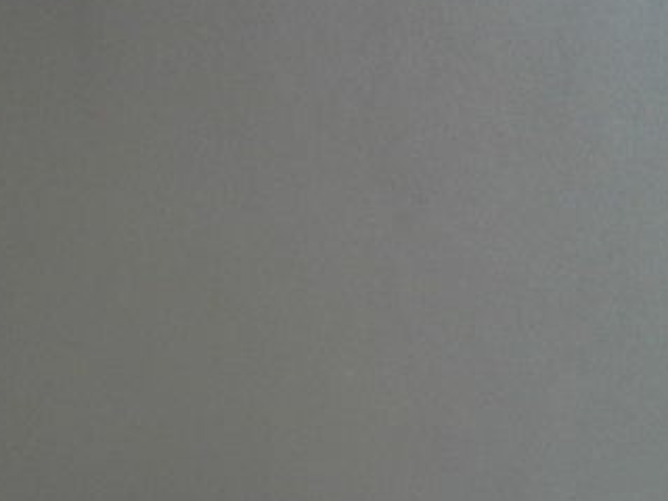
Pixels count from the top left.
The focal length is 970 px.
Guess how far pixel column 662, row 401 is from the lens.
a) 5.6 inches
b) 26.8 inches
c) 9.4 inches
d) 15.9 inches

d

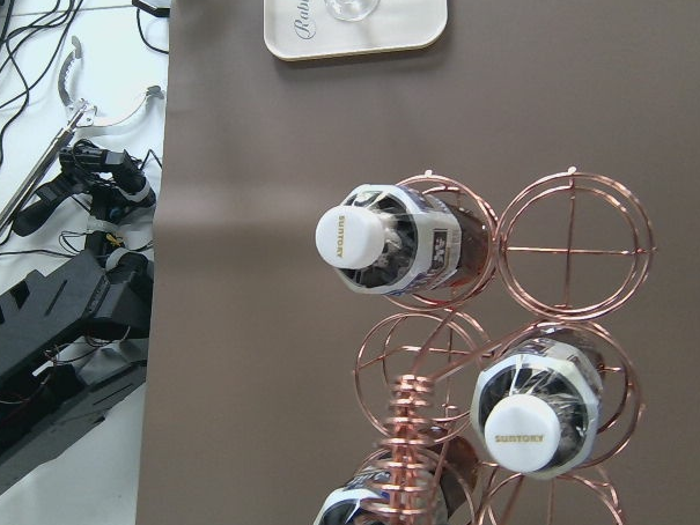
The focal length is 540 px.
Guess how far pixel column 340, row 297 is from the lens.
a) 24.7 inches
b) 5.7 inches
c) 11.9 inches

a

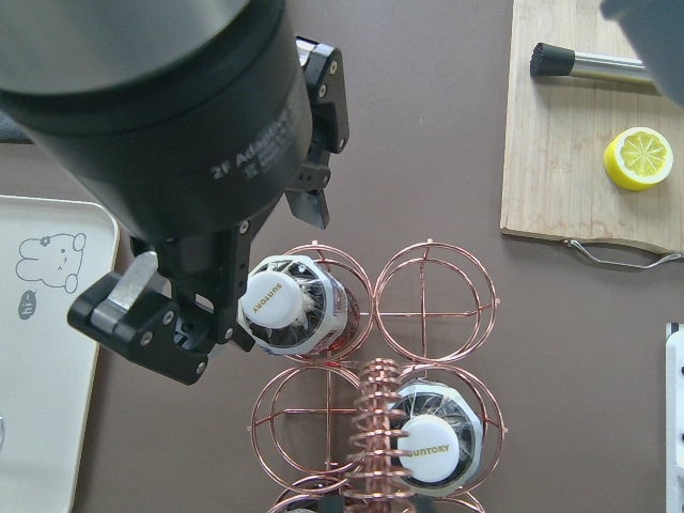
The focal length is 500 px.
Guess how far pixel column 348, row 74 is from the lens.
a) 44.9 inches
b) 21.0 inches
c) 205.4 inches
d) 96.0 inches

b

